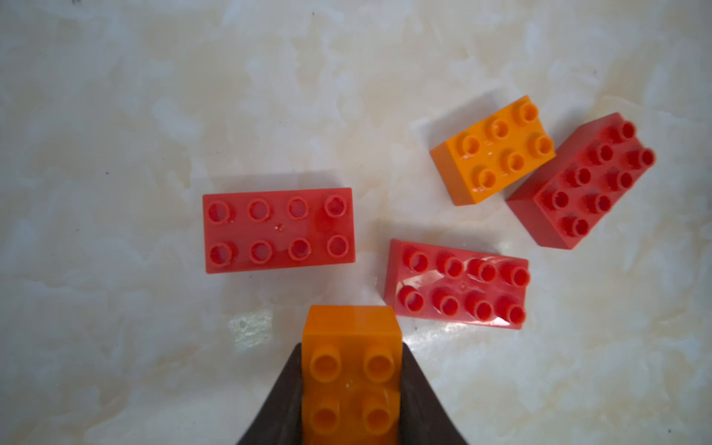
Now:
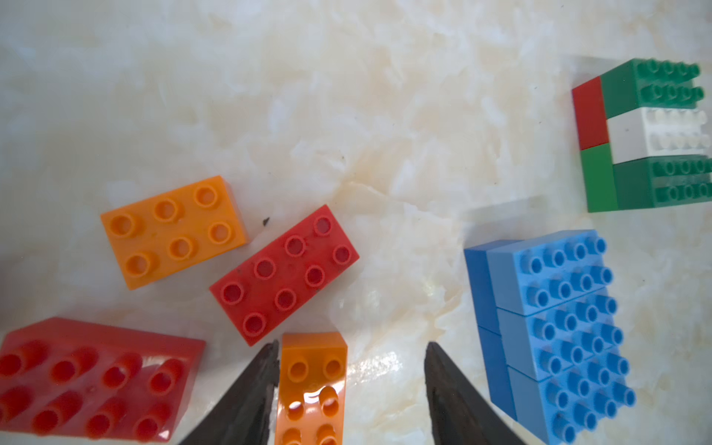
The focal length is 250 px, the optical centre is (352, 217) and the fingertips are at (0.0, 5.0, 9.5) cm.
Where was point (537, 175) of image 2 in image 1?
out of view
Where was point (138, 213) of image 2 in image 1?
[479, 134]
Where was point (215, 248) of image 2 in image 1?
[536, 160]
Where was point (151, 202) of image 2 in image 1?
[487, 124]
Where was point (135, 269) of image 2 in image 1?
[481, 183]
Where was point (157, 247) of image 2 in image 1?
[493, 163]
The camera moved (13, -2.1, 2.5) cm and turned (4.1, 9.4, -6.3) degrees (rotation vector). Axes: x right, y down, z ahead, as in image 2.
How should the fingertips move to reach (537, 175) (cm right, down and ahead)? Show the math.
Match in image 1: out of view, so can't triangulate
Depth by eye ≈ 18.6 cm
Right of the camera ≈ 13.8 cm
Down from the camera ≈ -2.9 cm
From the fingertips = (right, down, depth) - fingertips = (13.8, -2.9, 18.6) - (0.0, 5.0, 9.5) = (13.8, -7.9, 9.1) cm
Between the fingers? no
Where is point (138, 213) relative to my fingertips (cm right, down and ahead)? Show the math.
Match in image 1: (479, 134)
Lens distortion: small
With the camera's turn undone = (479, 134) rotated by (-4.1, -9.4, 6.3) degrees = (436, 169)
Disparity in x = 436 - 138 = 298 px
Pixels from centre = 436 - 352 = 84 px
Depth = (focal length * move right - pixels from centre * move ahead) / disparity = (250 * 13 - 84 * 2.5) / 298 = (3250 - 210) / 298 = 3040 / 298 = 10.2 cm
Right of the camera = (x - centre x) * depth / focal length = (138 - 352) * 10.2 / 250 = -8.7 cm
Down from the camera = (y - centre y) * depth / focal length = (213 - 217) * 10.2 / 250 = -0.2 cm
From the fingertips = (right, down, depth) - fingertips = (-8.7, -0.2, 10.2) - (0.0, 5.0, 9.5) = (-8.7, -5.2, 0.7) cm
Between the fingers? no
